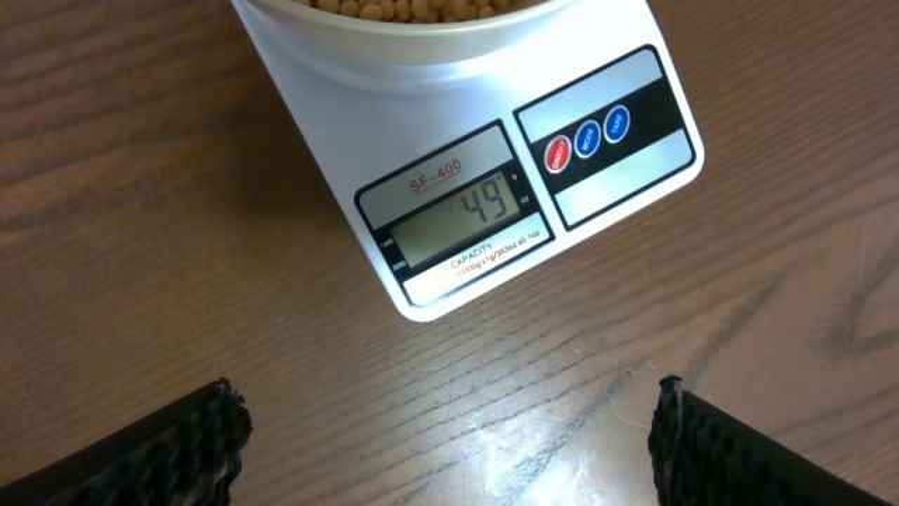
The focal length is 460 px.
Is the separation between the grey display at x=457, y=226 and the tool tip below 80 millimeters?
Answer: Nope.
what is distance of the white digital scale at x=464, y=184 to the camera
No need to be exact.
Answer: The camera sees the white digital scale at x=464, y=184 at a depth of 186 millimeters.
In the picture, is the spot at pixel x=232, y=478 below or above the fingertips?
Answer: The spot at pixel x=232, y=478 appears below the fingertips in the picture.
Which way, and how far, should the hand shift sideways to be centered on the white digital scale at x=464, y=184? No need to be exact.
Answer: To be in line with the white digital scale at x=464, y=184, the fingertips should slide 6 millimeters to the right.
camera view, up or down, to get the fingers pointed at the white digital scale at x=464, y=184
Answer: Going by the hand-eye camera, the hand must shift toward the white digital scale at x=464, y=184 up.
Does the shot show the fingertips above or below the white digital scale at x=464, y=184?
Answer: In the shot, the fingertips are below the white digital scale at x=464, y=184.
